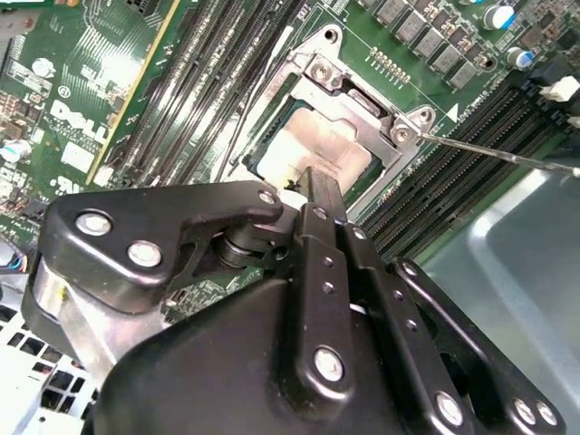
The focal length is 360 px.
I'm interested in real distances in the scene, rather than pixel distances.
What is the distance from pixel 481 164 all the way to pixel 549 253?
0.161ft

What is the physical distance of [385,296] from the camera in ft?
0.30

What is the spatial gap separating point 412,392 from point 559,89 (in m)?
0.14

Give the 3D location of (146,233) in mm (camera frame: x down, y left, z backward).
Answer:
(4, 30, -75)

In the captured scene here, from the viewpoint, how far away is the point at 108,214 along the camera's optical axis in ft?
0.24

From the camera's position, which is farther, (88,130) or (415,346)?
(88,130)

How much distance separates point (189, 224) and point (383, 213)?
127mm

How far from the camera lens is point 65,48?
0.15 m

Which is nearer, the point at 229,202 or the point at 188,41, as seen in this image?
the point at 229,202

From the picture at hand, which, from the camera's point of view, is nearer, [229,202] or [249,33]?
[229,202]

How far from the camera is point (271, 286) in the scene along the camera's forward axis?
3.37 inches

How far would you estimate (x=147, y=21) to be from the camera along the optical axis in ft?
0.47

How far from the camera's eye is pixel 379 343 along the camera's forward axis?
83mm

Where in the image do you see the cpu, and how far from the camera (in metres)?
(316, 145), 0.164 metres

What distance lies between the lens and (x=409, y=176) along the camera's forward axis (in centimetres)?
17.8

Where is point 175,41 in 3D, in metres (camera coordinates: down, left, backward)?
(-0.067, 0.043, -0.136)

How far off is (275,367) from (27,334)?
244mm

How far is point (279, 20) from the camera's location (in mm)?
143
